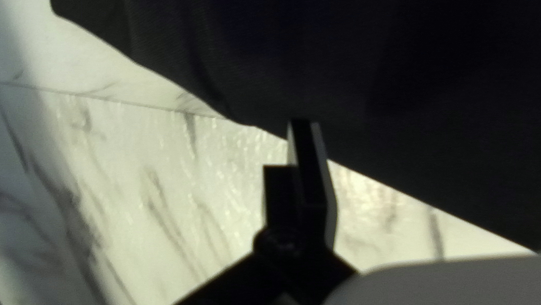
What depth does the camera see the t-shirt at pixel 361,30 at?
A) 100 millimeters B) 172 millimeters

B)

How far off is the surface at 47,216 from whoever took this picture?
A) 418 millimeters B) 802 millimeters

A)

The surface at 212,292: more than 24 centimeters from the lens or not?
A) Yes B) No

B)

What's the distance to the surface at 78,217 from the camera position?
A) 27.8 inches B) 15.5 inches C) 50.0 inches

B)

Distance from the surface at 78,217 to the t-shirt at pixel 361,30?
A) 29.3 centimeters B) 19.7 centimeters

A)

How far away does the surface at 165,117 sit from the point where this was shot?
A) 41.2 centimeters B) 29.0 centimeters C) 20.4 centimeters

B)

